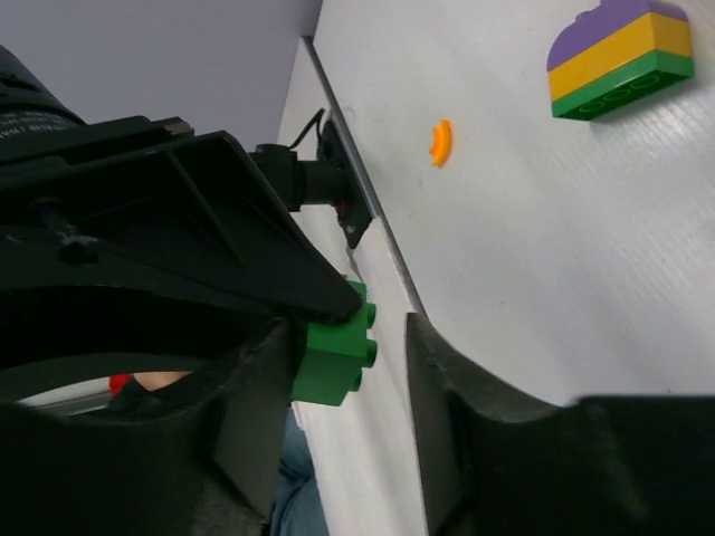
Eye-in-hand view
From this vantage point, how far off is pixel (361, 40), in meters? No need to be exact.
Measured from the camera, pixel (361, 40) is 0.56 meters away.
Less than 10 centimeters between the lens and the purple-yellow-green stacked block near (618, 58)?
no
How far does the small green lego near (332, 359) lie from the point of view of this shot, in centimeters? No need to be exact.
The small green lego near (332, 359) has a depth from the camera of 13 centimeters.
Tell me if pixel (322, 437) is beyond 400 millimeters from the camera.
yes
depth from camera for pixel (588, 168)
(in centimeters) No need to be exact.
In camera coordinates, pixel (588, 168) has a depth of 28 centimeters.
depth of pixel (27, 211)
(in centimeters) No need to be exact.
Pixel (27, 211) has a depth from the camera of 12 centimeters.
